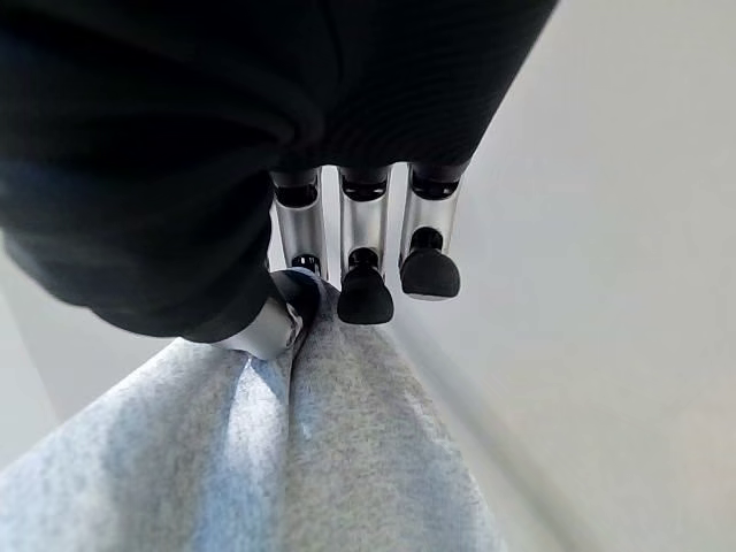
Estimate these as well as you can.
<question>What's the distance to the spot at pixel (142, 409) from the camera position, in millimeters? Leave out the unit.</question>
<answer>93</answer>
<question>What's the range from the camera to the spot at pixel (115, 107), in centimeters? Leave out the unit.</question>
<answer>4.1</answer>
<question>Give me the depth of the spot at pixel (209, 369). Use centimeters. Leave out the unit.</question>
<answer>10.0</answer>
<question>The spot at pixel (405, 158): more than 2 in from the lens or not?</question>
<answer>yep</answer>
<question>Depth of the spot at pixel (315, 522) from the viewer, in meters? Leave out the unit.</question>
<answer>0.091</answer>
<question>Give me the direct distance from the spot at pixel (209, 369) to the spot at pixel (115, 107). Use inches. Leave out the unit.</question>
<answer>2.9</answer>
